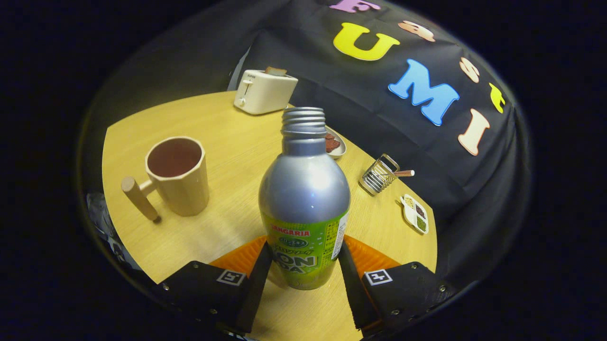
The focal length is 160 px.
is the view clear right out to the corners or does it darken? Darkens to black at the corners
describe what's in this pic A fisheye view of a gripper at a light wood table with a silver and green bottle between its fingers, a tan mug, a toaster and a few small items around it, and colorful letters on a black cloth behind.
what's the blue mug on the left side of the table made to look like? It's not blue, it's a light wood-like tan
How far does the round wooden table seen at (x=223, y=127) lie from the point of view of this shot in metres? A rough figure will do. 0.39 m
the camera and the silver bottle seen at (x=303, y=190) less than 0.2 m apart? Yes
